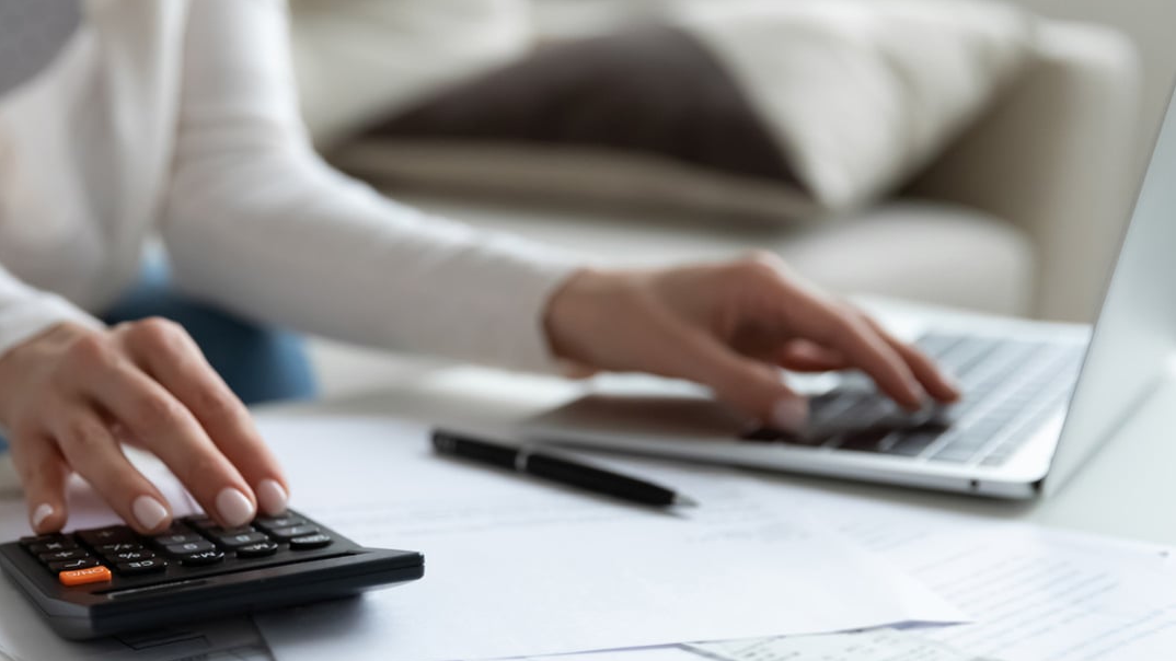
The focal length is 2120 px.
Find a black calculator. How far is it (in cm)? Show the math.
Position in the image: (192, 571)
Edge pixels: (12, 580), (422, 558)
Span in pixels = √((422 − 12)² + (580 − 558)²) = 411 px
Physical span ≈ 13.0 cm
Depth = focal length × physical span / span in pixels = 2120 × 13.0 / 411 = 67.1 cm
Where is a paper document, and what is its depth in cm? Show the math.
Position in the image: (558, 561)
Edge pixels: (297, 498), (963, 612)
Span in pixels = √((963 − 297)² + (612 − 498)²) = 676 px
Physical span ≈ 23.4 cm
Depth = focal length × physical span / span in pixels = 2120 × 23.4 / 676 = 73.4 cm
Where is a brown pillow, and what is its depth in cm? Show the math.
Position in the image: (592, 128)
Edge pixels: (345, 146), (772, 137)
Span in pixels = √((772 − 345)² + (146 − 137)²) = 427 px
Physical span ≈ 38.6 cm
Depth = focal length × physical span / span in pixels = 2120 × 38.6 / 427 = 191.6 cm
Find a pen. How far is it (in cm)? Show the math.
Position in the image: (553, 468)
Edge pixels: (430, 438), (695, 502)
Span in pixels = √((695 − 430)² + (502 − 438)²) = 273 px
Physical span ≈ 10.8 cm
Depth = focal length × physical span / span in pixels = 2120 × 10.8 / 273 = 83.9 cm
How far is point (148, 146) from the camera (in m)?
1.106
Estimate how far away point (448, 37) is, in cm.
216.0
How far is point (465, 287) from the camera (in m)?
0.985
